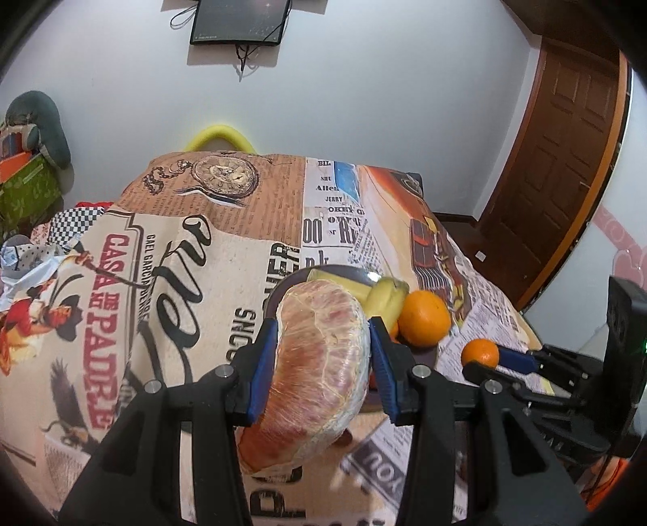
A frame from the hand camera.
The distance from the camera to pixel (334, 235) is 388 mm.
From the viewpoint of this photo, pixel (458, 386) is 68 mm away.
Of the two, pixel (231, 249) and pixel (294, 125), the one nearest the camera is pixel (231, 249).
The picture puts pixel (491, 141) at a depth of 1481 mm.
